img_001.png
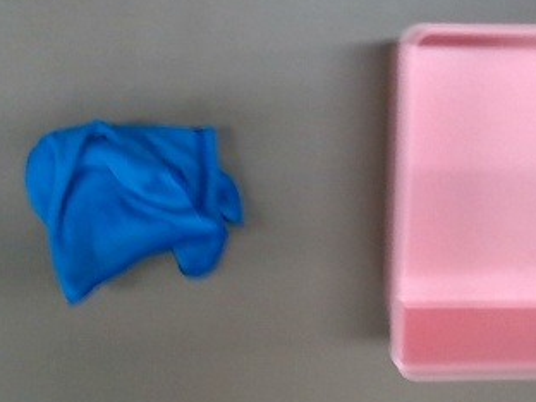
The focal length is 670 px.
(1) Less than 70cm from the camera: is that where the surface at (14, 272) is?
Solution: Yes.
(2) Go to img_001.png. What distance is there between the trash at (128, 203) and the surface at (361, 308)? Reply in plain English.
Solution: The actual distance between the trash at (128, 203) and the surface at (361, 308) is close to 21.1cm.
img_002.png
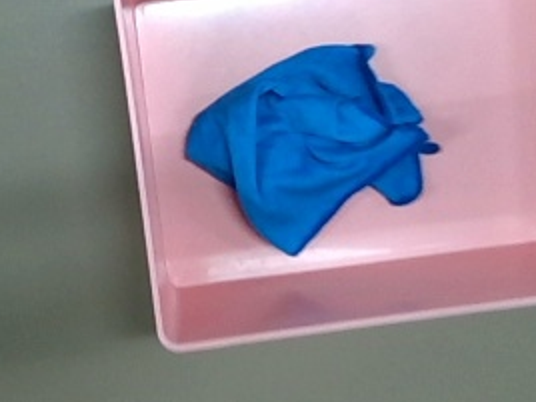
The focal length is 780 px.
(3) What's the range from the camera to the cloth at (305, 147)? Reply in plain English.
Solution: The camera sees the cloth at (305, 147) at a depth of 56.2cm.
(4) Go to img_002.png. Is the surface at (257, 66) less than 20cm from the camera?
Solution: No.
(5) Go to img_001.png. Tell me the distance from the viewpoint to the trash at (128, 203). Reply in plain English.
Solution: The trash at (128, 203) has a depth from the camera of 51.1cm.
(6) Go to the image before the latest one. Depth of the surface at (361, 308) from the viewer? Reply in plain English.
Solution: The surface at (361, 308) is at a depth of 56.0cm.
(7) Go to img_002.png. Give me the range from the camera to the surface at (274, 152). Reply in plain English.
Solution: The estimated depth of the surface at (274, 152) from the camera is 55.9cm.
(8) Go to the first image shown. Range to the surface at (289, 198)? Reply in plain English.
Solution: From the lens, the surface at (289, 198) is about 54.0cm away.
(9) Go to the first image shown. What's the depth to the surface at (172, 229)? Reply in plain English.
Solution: The range from the camera to the surface at (172, 229) is 51.3cm.
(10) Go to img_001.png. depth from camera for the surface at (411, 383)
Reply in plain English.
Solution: Along the camera's viewing axis, the surface at (411, 383) is 57.7cm out.
